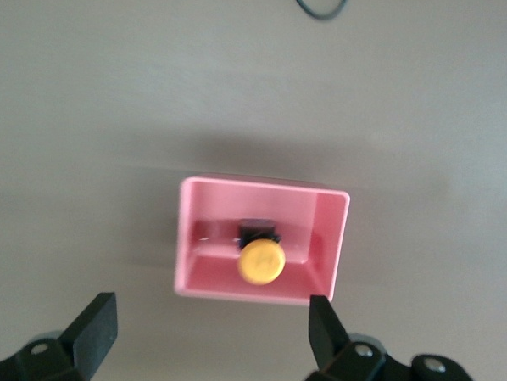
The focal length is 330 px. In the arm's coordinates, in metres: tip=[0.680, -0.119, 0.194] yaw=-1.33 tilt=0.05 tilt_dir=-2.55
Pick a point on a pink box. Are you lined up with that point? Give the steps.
Pink box: pixel (308, 212)
Where the gripper would land: (222, 209)
Offset right in the image ≈ 0.093 m
Offset up in the image ≈ -0.005 m
Image right, in the arm's axes = (cos(yaw), sin(yaw)) = (cos(-1.33), sin(-1.33)) = (0.238, -0.971)
Image up, in the arm's axes = (-sin(yaw), cos(yaw)) = (0.971, 0.238)
Move = offset right × image right + offset up × image up = 0.093 × (0.238, -0.971) + (-0.005) × (0.971, 0.238) = (0.017, -0.091) m
Goal = tip + move = (0.680, -0.119) + (0.017, -0.091) = (0.697, -0.210) m
Distance to move = √(0.017² + (-0.091)²) = 0.093 m
Lined up (within 0.02 m)? 0.093 ≥ 0.02, so no
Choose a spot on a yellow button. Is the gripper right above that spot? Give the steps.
Yellow button: pixel (261, 263)
Where the gripper would land: (222, 209)
Offset right in the image ≈ 0.034 m
Offset up in the image ≈ -0.029 m
Image right, in the arm's axes = (cos(yaw), sin(yaw)) = (cos(-1.33), sin(-1.33)) = (0.238, -0.971)
Image up, in the arm's axes = (-sin(yaw), cos(yaw)) = (0.971, 0.238)
Move = offset right × image right + offset up × image up = 0.034 × (0.238, -0.971) + (-0.029) × (0.971, 0.238) = (-0.020, -0.040) m
Goal = tip + move = (0.680, -0.119) + (-0.020, -0.040) = (0.660, -0.159) m
Distance to move = √((-0.020)² + (-0.040)²) = 0.045 m
Lined up (within 0.02 m)? 0.045 ≥ 0.02, so no
